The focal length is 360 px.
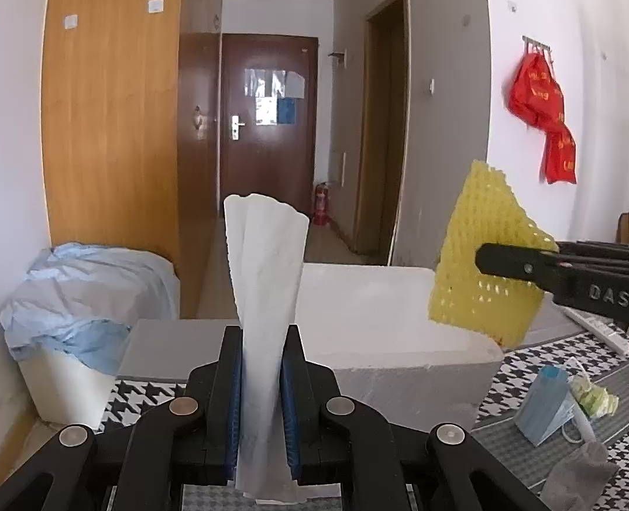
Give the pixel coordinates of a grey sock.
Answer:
(573, 479)

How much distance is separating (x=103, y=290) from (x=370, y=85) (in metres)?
2.437

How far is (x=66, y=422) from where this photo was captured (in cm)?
99.3

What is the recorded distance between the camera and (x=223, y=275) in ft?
8.119

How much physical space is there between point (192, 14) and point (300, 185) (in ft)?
8.709

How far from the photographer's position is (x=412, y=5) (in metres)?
1.774

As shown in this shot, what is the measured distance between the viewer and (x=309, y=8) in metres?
3.248

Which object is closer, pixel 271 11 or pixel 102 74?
pixel 102 74

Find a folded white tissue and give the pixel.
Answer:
[265, 281]

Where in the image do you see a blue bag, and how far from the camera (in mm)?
(81, 303), 946 mm

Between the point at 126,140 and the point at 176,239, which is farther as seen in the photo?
the point at 176,239

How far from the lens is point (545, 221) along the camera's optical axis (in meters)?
1.572

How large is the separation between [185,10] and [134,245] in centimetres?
99.9

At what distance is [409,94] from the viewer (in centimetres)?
200.9

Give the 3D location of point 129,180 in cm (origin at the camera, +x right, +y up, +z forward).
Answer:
(-70.3, 28.8, 123.3)

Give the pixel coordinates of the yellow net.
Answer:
[470, 292]

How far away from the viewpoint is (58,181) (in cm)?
115.9

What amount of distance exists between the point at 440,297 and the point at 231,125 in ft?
12.160

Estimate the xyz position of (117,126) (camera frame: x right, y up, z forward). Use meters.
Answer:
(-0.729, 0.490, 1.147)

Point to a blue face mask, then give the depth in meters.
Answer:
(544,406), 0.318 meters

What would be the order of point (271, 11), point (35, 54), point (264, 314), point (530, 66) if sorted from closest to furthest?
1. point (264, 314)
2. point (35, 54)
3. point (530, 66)
4. point (271, 11)

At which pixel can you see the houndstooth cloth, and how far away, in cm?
(526, 362), 48.3 cm

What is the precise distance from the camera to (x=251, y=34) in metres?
3.232
